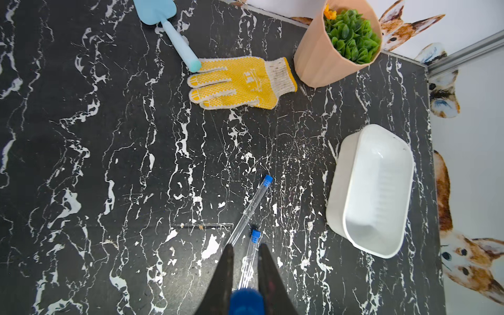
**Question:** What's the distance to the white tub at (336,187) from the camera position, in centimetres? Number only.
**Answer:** 38

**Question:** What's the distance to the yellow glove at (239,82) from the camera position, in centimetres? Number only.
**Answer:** 36

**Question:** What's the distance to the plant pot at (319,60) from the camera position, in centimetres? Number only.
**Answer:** 33

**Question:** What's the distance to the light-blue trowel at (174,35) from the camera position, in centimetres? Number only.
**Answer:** 33

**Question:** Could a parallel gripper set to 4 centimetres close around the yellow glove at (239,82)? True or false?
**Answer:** False

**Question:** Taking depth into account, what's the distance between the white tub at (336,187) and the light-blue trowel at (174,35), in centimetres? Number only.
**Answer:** 43

